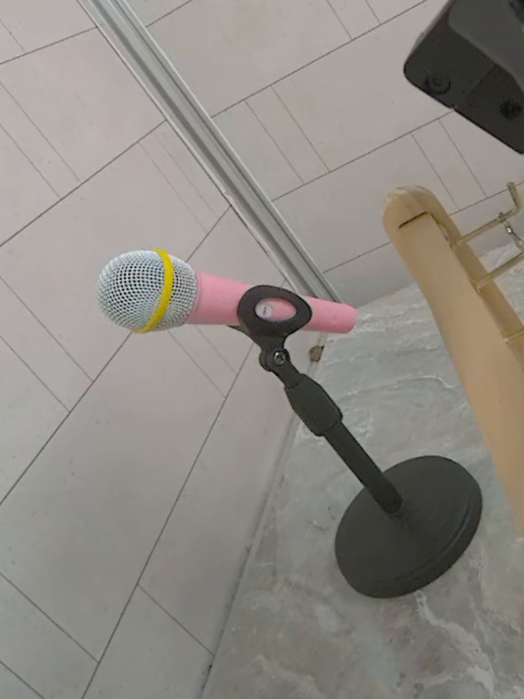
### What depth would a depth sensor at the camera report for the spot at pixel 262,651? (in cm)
56.4cm

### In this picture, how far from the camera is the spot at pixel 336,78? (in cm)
77.6cm

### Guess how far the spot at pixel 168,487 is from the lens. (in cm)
64.8cm

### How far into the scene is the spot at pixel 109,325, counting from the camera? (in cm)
65.3cm

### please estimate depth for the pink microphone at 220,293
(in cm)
46.2cm

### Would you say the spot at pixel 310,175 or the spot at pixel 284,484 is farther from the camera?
The spot at pixel 310,175

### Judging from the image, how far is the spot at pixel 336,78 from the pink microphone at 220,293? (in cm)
42.9cm

